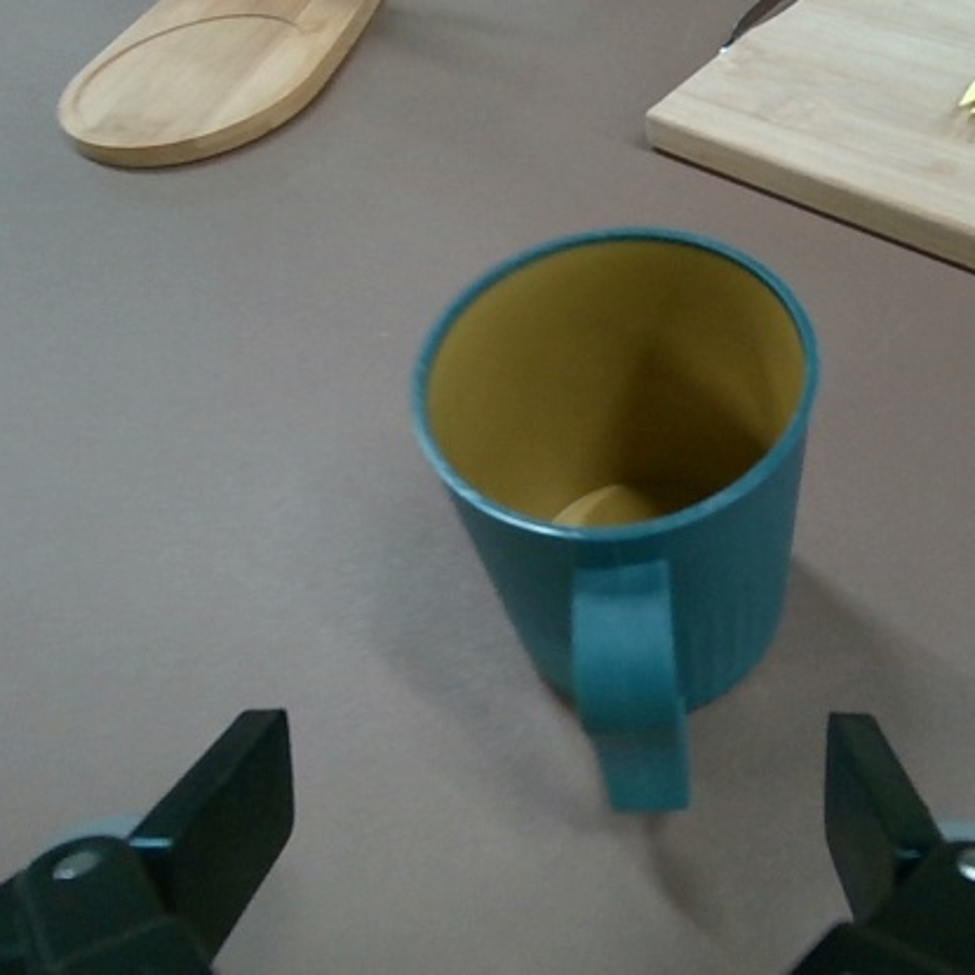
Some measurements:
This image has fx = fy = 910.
Q: I'd like to know the width of the cup. Give it in centimeters. Format: JSON
A: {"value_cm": 7.2}
Q: How far does the cup lie from the point of view of this shot (centimeters)? Format: JSON
A: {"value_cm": 24.2}
Q: how far away is the handle @ (626, 687) from the camera in this shot
Give it in centimeters. Format: JSON
A: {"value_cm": 15.8}
Q: What is the longest measurement of the cup (centimeters)? Format: JSON
A: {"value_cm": 11.4}
Q: Distance of the cup @ (616, 388) relative to the handle @ (626, 687) (centimeters)? Format: JSON
A: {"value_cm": 10.0}
